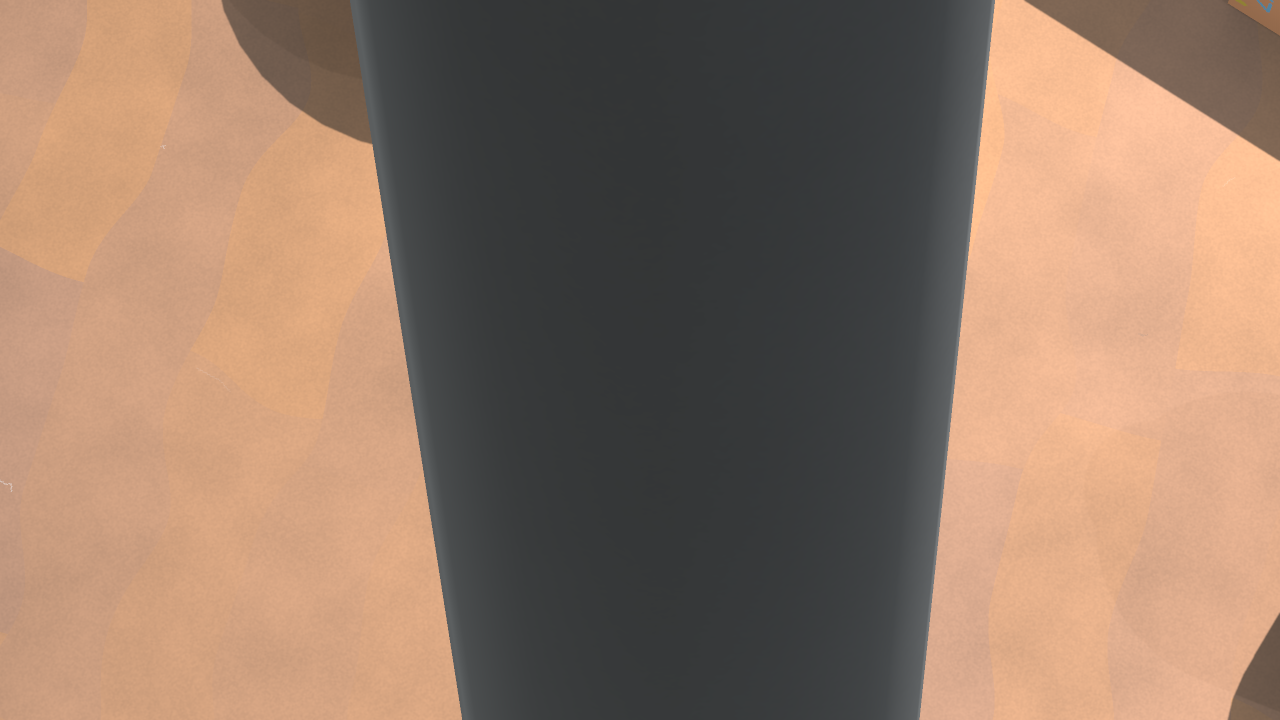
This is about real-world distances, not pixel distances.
* **Distance (the spot at (774, 404), the spot at (145, 685)):** 60.4 cm
* **camera depth of the spot at (774, 404):** 25.7 cm
* **sensor-to-spot at (907, 119) distance:** 23.4 cm
* **closest between the spot at (464, 551) and the spot at (376, 491):** the spot at (464, 551)
* **farther item, the spot at (145, 685) vs the spot at (456, 327):** the spot at (145, 685)
* **camera range to the spot at (1214, 593):** 85.2 cm
